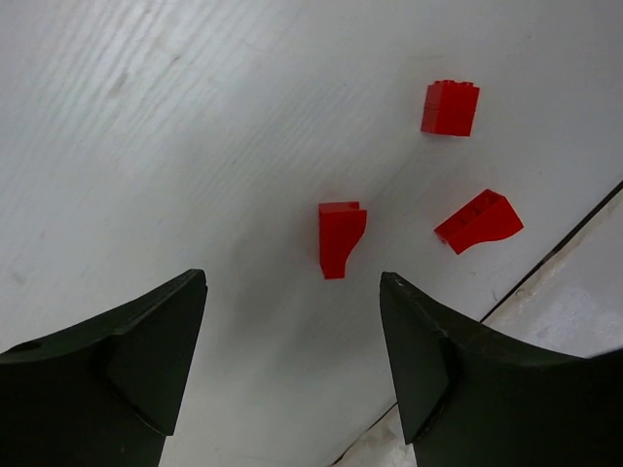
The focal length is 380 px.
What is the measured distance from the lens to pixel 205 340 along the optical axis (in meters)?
0.196

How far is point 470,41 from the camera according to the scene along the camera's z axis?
0.159 m

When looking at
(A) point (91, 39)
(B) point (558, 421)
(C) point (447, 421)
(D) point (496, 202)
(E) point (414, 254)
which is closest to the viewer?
(B) point (558, 421)

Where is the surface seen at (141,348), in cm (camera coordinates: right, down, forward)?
(-4.0, 2.7, 9.3)

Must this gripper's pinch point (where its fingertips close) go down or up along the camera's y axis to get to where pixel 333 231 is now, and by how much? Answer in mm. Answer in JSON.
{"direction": "up", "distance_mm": 19}

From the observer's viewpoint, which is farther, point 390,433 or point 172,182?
point 390,433

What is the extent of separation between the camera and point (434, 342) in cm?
8.5

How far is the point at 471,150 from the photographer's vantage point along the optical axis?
17.5cm

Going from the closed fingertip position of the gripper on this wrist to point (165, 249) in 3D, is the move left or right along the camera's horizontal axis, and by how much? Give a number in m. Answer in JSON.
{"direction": "left", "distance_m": 0.059}

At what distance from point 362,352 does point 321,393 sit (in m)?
0.034

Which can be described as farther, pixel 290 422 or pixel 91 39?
pixel 290 422

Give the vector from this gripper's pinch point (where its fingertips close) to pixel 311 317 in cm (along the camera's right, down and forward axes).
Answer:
(0.9, 2.5, 4.8)

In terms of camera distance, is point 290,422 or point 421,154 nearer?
point 421,154

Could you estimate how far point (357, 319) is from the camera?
200mm

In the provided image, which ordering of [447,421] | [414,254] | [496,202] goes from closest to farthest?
[447,421]
[496,202]
[414,254]

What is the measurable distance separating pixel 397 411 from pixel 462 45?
0.193 m

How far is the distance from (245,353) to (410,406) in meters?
0.114

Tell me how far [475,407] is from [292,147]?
0.128m

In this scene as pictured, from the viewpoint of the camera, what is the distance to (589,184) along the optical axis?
18.6 cm

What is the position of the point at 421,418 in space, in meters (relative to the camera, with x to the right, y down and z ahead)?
(0.029, 0.046, 0.095)

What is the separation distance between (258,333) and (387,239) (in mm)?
81

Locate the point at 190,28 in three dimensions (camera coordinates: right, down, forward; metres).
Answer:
(-0.045, -0.082, 0.148)

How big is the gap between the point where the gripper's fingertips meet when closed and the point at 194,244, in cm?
5.6

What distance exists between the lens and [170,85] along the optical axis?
0.154m

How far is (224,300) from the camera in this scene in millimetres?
189

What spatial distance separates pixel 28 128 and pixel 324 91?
0.123 m

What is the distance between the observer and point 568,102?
17.1cm
